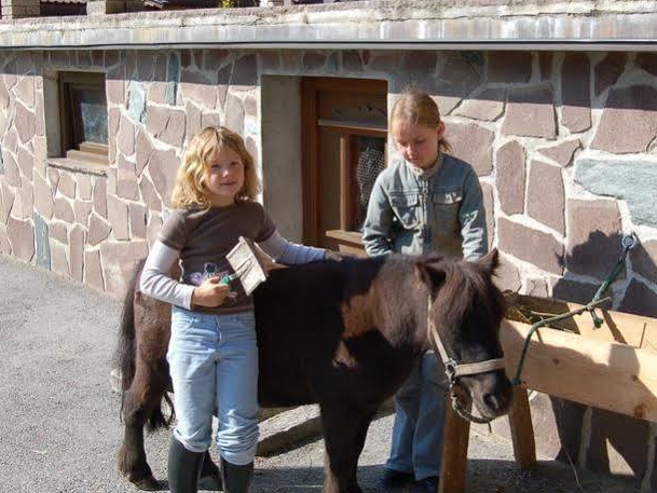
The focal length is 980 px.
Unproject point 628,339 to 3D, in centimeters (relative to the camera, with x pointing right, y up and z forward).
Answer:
(130, -40, 421)

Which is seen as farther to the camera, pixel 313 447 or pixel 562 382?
pixel 313 447

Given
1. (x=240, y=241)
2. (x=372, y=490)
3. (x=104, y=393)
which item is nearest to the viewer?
(x=240, y=241)

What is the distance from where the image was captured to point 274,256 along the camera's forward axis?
14.1 feet

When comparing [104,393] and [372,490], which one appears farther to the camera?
[104,393]

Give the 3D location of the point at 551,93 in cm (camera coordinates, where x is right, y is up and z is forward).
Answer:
(106, 73, 459)

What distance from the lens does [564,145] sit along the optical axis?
4581 millimetres

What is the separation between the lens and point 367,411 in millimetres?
4154

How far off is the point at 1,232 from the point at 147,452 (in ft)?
17.9

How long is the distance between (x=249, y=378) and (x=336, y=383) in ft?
1.16

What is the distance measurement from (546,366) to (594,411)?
78cm

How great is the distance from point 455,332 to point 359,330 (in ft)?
1.96

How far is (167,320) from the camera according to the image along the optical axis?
14.2ft

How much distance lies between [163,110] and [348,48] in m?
2.47

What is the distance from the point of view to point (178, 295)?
12.8ft

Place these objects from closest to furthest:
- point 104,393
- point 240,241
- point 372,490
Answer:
point 240,241
point 372,490
point 104,393

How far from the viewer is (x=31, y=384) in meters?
6.47

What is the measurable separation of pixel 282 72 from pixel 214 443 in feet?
7.72

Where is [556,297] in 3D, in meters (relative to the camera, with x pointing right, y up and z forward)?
(1.11, -0.25, 4.74)

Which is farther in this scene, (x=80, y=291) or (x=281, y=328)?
(x=80, y=291)

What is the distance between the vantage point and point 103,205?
8352 millimetres

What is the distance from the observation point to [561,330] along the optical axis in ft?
13.7

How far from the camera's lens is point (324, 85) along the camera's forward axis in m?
6.32
